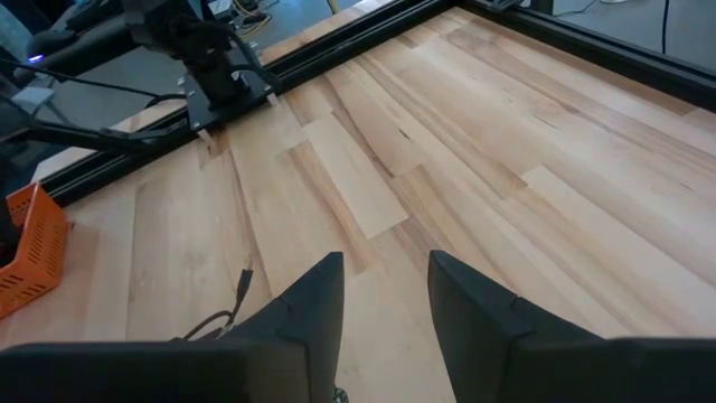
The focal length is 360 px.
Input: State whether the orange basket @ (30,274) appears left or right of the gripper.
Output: left
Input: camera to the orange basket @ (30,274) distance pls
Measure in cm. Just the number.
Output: 36.5
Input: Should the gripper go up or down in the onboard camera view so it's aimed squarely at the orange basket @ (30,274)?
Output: down
